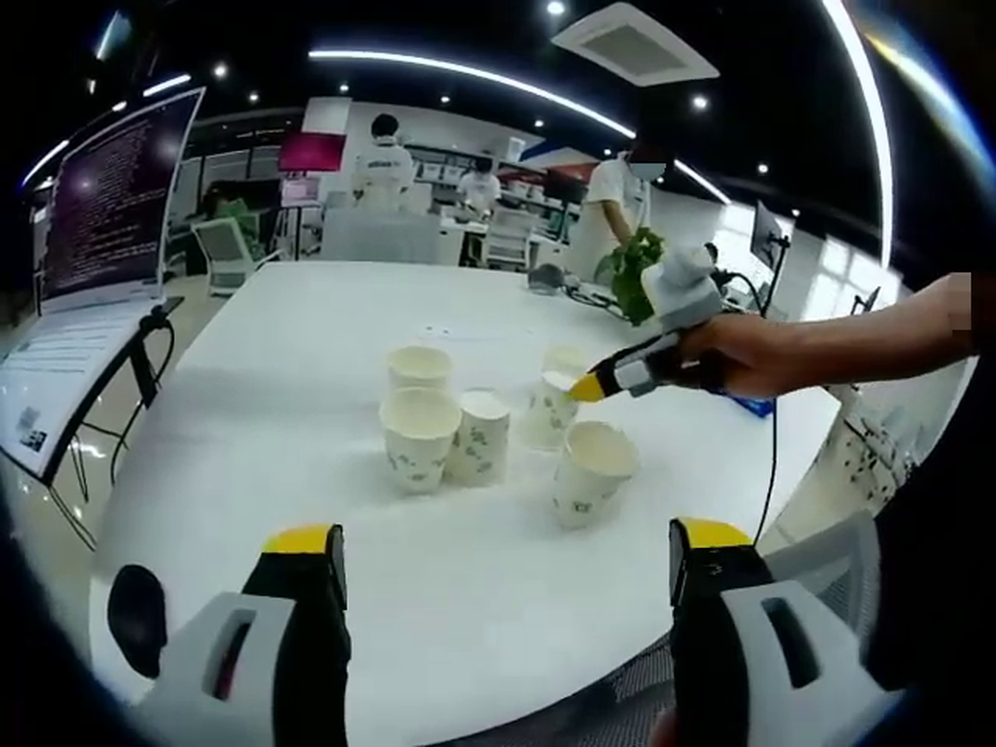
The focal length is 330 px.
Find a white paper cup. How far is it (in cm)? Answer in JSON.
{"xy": [420, 419], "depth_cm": 28.4}
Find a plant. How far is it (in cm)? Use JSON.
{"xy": [641, 252], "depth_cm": 76.6}
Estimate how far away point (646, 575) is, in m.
0.258
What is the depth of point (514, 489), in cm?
33.6
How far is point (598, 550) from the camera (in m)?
0.282
